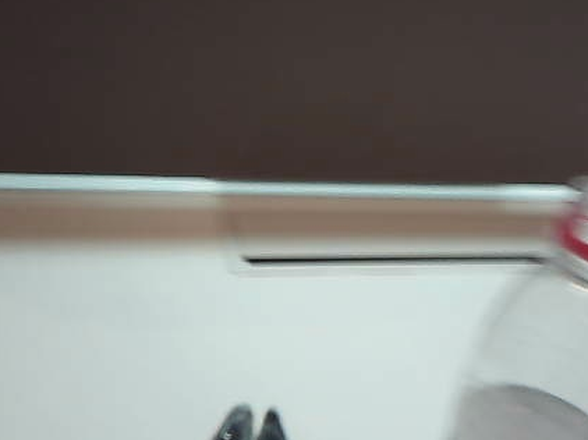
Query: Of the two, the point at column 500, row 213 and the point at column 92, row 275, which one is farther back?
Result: point at column 500, row 213
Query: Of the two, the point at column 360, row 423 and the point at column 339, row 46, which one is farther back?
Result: point at column 339, row 46
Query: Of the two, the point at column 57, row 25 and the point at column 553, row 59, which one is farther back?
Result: point at column 553, row 59
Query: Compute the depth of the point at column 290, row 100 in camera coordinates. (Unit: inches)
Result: 24.1
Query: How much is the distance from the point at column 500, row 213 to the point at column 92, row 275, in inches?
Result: 17.4
